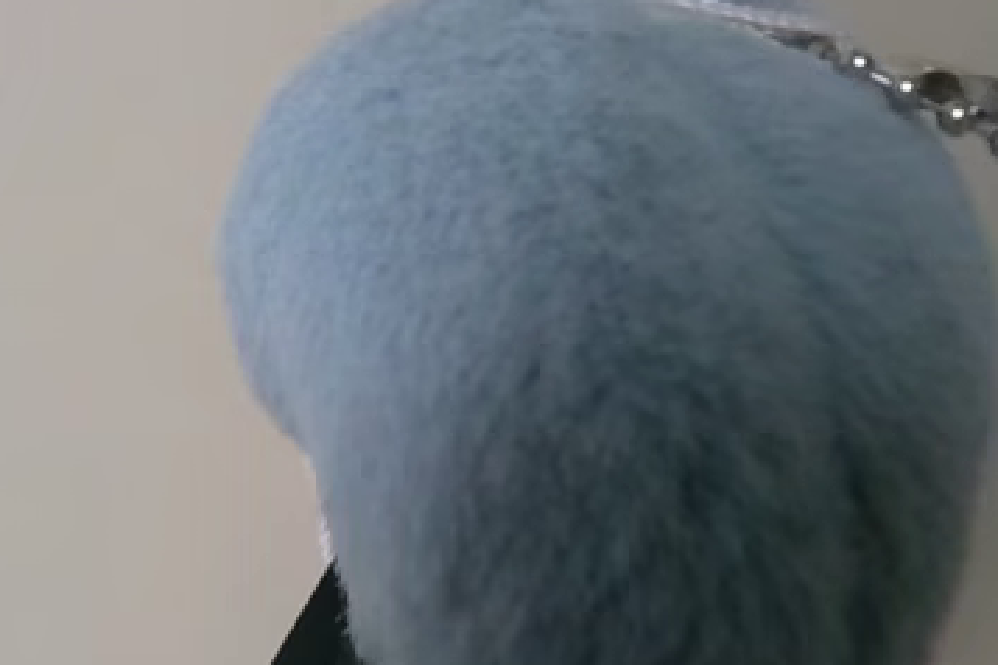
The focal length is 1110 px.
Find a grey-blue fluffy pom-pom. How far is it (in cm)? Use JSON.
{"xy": [633, 417], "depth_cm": 5.6}
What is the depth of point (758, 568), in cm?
5.7
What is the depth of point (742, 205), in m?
0.06
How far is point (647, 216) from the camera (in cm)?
6.0
